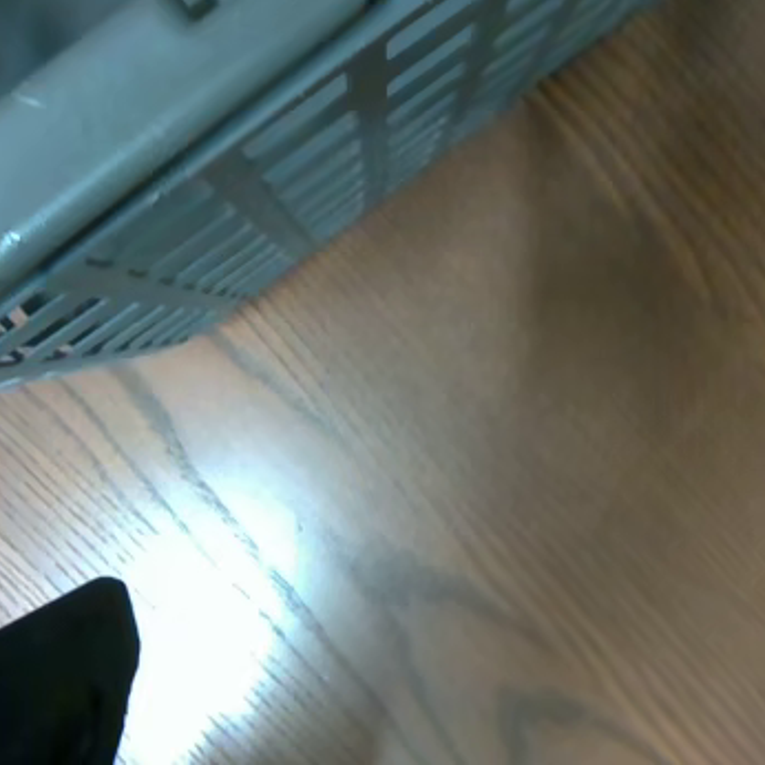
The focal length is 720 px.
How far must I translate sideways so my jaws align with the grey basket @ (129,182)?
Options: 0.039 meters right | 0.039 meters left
0.039 meters left
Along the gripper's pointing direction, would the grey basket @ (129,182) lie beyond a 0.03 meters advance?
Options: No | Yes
No
